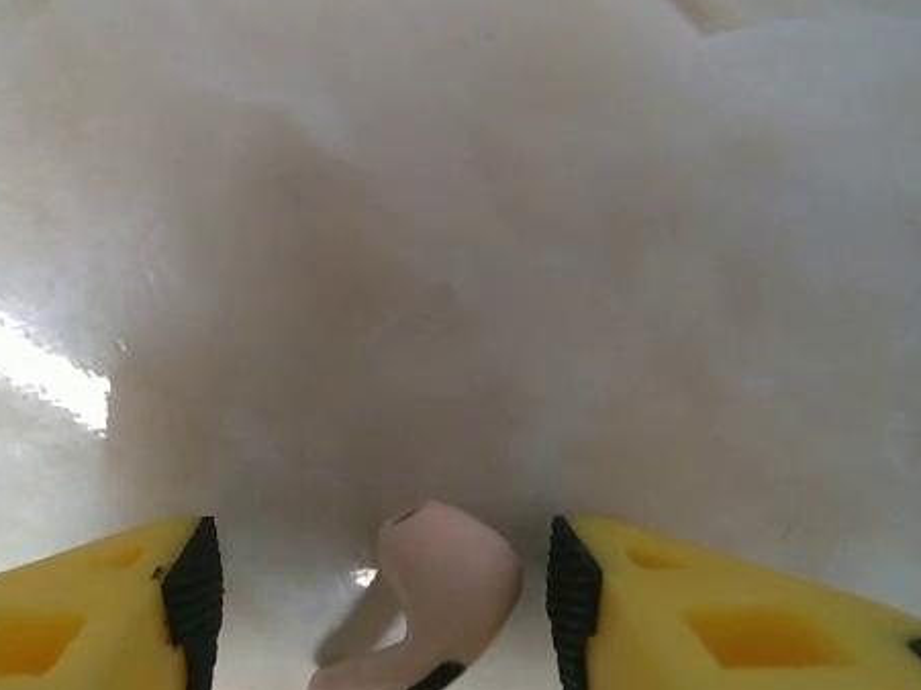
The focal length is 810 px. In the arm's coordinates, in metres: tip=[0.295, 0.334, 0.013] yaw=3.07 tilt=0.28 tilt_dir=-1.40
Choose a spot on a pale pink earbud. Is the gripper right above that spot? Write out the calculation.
Pale pink earbud: pixel (452, 572)
Where the gripper would land: (387, 556)
Gap right in the picture ≈ 0.008 m
Gap up in the picture ≈ 0.002 m
Picture right, in the arm's axes = (cos(yaw), sin(yaw)) = (cos(3.07), sin(3.07)) = (-0.997, 0.072)
Picture up, in the arm's axes = (-sin(yaw), cos(yaw)) = (-0.072, -0.997)
Move = gap right × picture right + gap up × picture up = 0.008 × (-0.997, 0.072) + 0.002 × (-0.072, -0.997) = (-0.008, -0.001) m
Goal = tip + move = (0.295, 0.334) + (-0.008, -0.001) = (0.287, 0.333) m
Length of the move = √((-0.008)² + (-0.001)²) = 0.008 m
Lined up (within 0.02 m)? 0.008 < 0.02, so yes
